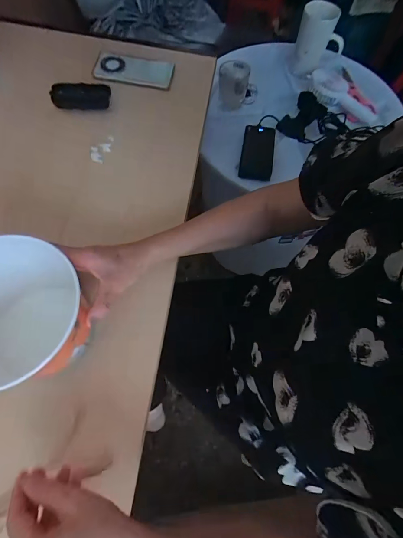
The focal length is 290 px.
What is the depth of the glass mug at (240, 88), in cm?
74.4
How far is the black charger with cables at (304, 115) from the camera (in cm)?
75.0
